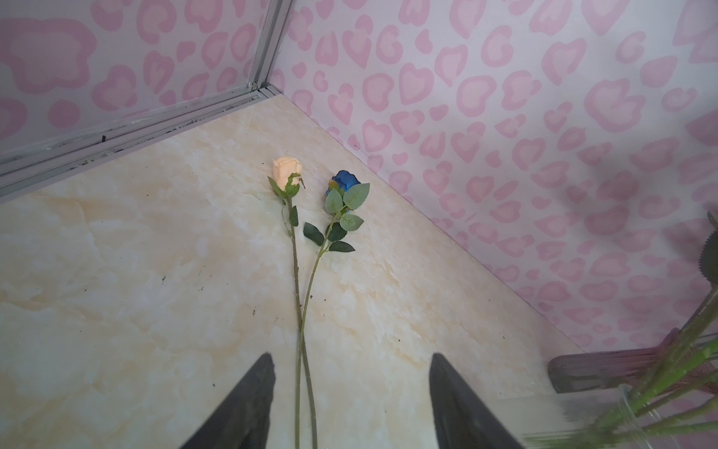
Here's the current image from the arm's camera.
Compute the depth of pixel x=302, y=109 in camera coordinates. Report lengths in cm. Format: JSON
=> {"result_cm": 62.2}
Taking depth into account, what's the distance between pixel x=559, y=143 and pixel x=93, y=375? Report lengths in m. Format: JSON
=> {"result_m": 0.732}
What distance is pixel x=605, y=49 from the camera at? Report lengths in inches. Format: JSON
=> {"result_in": 16.3}
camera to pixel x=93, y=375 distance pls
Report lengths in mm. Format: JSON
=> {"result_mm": 195}
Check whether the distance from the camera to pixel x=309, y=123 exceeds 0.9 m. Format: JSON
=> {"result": false}
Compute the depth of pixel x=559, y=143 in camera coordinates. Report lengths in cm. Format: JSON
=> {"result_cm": 49.7}
